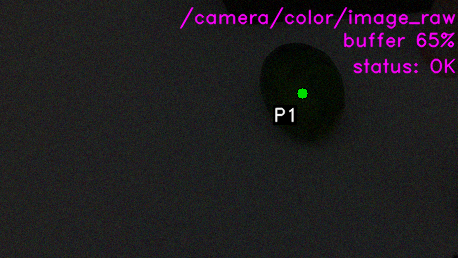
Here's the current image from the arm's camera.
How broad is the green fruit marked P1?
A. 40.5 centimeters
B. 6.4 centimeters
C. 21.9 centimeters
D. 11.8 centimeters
B.
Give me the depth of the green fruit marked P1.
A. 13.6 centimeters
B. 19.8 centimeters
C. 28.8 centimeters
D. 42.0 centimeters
D.
